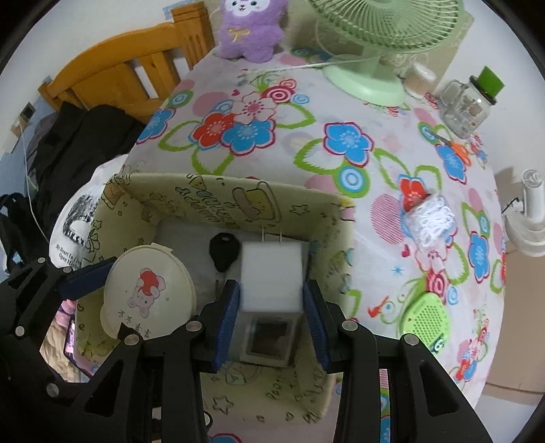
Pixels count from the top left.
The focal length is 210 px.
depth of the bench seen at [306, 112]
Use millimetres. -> 273 millimetres.
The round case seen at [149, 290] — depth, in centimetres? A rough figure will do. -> 12 centimetres.
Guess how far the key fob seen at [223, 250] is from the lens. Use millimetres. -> 209 millimetres.
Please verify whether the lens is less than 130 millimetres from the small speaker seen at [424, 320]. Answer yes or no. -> No.
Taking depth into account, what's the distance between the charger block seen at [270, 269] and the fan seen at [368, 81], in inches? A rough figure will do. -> 15 inches.
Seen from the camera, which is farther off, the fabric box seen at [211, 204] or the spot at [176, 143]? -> The spot at [176, 143].
